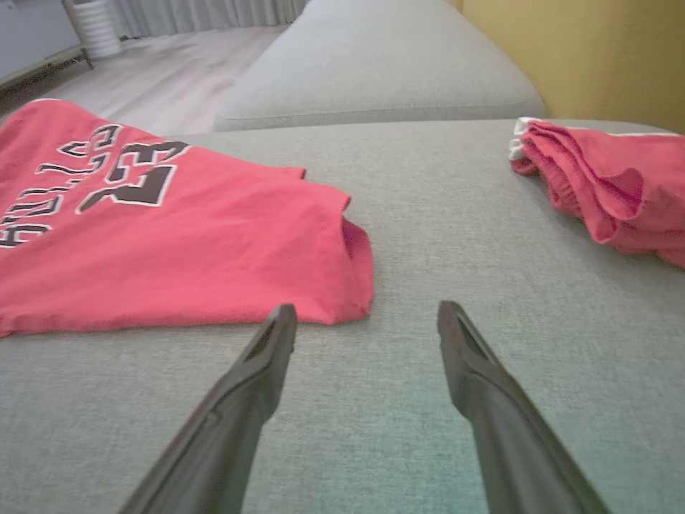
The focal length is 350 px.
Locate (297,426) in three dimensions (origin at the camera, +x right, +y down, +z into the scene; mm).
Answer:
(-20, 74, 150)

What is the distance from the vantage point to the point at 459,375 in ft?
0.262

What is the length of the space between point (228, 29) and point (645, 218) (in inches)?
153.73

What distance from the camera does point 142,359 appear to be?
0.591 ft

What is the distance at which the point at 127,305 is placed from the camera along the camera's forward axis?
7.69 inches

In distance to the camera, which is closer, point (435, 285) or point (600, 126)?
point (435, 285)

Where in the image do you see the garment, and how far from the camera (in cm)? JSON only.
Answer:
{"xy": [118, 265], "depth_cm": 21.4}

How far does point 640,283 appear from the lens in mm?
186

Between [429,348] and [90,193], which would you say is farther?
[90,193]

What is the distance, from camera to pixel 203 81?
2062 mm

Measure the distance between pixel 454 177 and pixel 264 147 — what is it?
0.608ft

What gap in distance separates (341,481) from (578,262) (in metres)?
0.179

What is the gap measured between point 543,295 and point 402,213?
0.105 metres

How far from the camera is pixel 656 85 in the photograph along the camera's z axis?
0.446m

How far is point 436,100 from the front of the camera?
0.540 m

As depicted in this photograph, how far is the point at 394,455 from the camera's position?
13.7 centimetres

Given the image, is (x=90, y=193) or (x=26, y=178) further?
(x=26, y=178)

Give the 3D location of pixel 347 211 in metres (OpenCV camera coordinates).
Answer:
(0.004, -0.032, 0.252)
